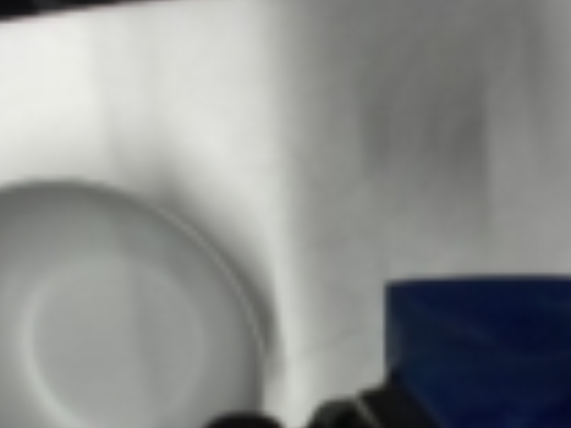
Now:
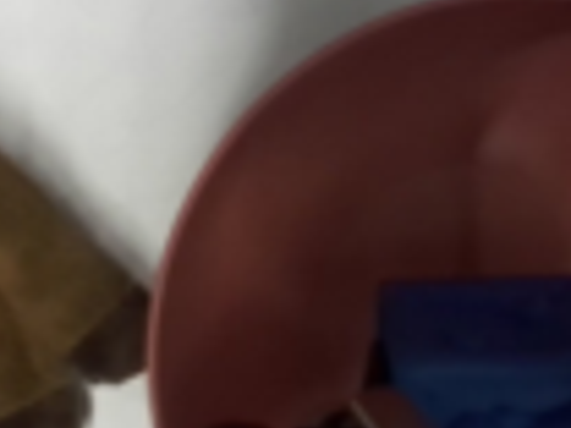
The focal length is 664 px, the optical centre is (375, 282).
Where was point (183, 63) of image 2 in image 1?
out of view
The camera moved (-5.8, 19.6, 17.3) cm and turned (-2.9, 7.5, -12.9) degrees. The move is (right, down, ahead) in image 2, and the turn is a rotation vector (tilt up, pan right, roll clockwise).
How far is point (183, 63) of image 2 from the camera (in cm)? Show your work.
Match in image 1: out of view, so can't triangulate
Depth by eye ≈ 19.2 cm
